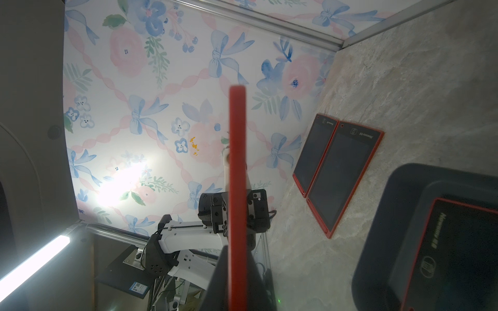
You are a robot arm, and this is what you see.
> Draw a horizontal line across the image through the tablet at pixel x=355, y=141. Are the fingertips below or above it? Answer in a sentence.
The fingertips appear below the tablet at pixel x=355, y=141 in the image.
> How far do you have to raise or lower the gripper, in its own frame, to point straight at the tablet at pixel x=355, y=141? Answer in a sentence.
In gripper coordinates, the vertical correction needed to align with the tablet at pixel x=355, y=141 is 4.0 centimeters down.
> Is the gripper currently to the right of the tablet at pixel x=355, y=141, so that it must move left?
nope
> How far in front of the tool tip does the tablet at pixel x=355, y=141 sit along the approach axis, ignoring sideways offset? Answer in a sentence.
The approach depth from the fingertips to the tablet at pixel x=355, y=141 is about 24.9 centimeters.
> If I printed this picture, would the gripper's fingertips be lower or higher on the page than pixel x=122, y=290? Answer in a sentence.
The gripper's fingertips are higher in the picture.
